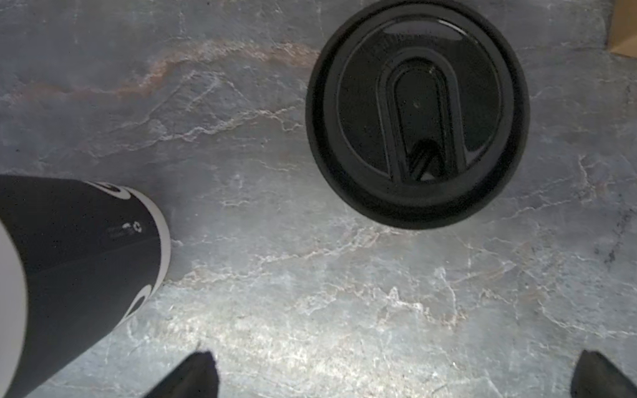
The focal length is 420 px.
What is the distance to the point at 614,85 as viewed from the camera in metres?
0.183

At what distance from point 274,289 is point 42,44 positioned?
17.2cm

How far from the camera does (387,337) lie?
0.216 metres

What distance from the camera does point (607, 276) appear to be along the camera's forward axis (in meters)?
0.192

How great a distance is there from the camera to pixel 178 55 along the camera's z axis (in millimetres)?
227

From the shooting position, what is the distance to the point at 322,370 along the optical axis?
224 mm

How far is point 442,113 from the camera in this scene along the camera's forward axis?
0.148 meters

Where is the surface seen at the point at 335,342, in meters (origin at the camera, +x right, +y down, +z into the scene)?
(0.011, 0.066, 0.221)

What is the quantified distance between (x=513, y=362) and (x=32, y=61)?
0.942 ft

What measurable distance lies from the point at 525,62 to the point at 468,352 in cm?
13.8

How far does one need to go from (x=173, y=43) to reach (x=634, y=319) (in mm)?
266

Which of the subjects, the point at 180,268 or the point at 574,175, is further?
the point at 180,268

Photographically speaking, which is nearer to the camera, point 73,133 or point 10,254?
point 10,254

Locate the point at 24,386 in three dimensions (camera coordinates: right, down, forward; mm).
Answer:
(-85, 50, 150)

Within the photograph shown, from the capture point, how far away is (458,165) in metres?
0.144

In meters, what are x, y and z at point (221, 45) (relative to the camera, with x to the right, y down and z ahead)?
(-0.049, -0.075, 0.222)

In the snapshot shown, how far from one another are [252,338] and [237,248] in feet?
0.139

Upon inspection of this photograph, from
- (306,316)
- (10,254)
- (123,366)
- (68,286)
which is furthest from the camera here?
(123,366)

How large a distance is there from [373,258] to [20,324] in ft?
0.439

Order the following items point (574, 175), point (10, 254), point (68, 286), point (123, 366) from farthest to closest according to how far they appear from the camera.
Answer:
1. point (123, 366)
2. point (574, 175)
3. point (68, 286)
4. point (10, 254)

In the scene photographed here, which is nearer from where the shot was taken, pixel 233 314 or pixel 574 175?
pixel 574 175

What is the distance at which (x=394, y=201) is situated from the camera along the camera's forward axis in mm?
153

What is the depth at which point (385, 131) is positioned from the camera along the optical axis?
0.151 m
